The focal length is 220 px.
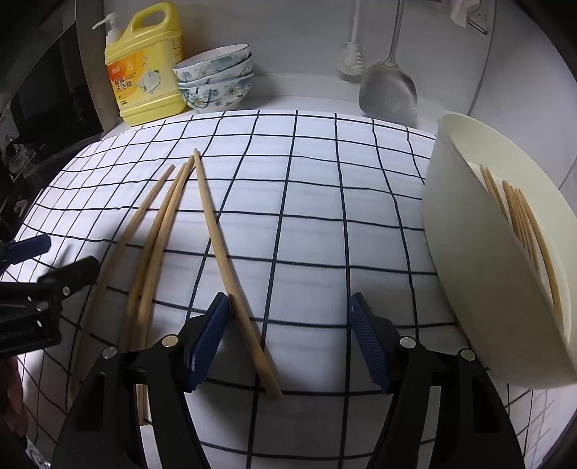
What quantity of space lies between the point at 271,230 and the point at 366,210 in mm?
77

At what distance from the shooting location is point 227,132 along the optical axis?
0.23m

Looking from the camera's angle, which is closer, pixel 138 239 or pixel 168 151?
pixel 138 239

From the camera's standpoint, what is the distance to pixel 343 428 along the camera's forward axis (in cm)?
8.4

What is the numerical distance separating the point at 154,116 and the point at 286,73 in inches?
9.51

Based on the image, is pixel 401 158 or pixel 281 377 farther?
pixel 401 158

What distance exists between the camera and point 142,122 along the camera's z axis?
28.8 cm

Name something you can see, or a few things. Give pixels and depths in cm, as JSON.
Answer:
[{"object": "cream bowl", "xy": [465, 260], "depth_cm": 9.5}]

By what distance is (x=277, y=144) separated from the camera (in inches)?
8.58

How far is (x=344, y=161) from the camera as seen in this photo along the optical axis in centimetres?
20.6

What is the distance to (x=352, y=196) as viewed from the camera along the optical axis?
17.7 cm

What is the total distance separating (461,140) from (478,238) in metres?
0.18

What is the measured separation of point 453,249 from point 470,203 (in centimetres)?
3.4

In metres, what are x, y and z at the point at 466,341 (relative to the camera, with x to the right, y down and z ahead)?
(0.124, 0.067, 0.106)

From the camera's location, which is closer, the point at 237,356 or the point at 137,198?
the point at 237,356

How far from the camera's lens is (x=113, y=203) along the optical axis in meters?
0.17

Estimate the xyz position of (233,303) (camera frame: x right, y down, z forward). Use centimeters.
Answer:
(-3.3, 3.3, 12.3)

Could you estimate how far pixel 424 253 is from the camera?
0.15 metres
